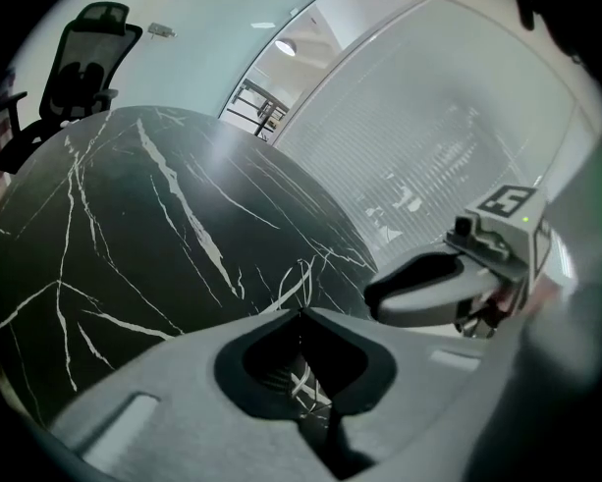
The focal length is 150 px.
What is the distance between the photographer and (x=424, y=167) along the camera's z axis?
1.453 feet

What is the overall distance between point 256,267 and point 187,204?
0.11 metres

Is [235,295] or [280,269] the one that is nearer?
[235,295]

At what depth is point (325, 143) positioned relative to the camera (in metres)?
0.63

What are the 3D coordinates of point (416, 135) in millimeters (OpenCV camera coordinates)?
(469, -421, 429)

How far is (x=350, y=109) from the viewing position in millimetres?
540

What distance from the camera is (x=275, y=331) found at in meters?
0.08

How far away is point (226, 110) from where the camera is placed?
1.13 metres

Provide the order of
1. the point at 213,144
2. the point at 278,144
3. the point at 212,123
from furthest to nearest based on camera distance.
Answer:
the point at 278,144 > the point at 212,123 > the point at 213,144

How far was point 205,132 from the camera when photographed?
0.28m

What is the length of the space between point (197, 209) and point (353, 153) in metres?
0.65

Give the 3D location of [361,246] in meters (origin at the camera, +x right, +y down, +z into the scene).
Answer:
(0.198, 0.020, 0.463)

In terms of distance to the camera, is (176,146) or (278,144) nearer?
(176,146)

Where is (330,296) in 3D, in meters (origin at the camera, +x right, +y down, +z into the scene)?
(0.044, 0.084, 0.212)

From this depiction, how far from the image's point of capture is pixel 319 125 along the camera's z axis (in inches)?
24.76

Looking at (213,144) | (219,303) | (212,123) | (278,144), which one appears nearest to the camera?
(219,303)

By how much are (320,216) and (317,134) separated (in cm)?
53.6

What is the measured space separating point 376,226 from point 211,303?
0.62m

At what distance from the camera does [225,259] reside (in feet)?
0.46

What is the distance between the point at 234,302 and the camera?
0.396 ft

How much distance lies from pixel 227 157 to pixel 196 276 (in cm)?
26.3

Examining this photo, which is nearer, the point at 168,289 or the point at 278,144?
the point at 168,289

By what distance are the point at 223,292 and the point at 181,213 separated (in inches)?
3.82
